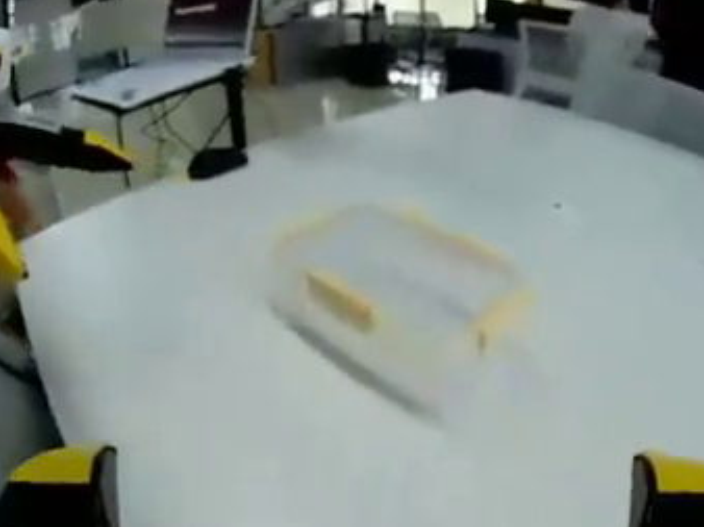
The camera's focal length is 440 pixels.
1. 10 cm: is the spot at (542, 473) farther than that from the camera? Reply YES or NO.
YES.
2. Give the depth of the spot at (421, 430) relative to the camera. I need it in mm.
270
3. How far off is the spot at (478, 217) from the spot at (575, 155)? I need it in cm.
35.6
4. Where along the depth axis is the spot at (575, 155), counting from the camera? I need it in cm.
70.9
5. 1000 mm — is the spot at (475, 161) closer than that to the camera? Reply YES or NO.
YES.
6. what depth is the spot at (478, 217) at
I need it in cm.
50.6
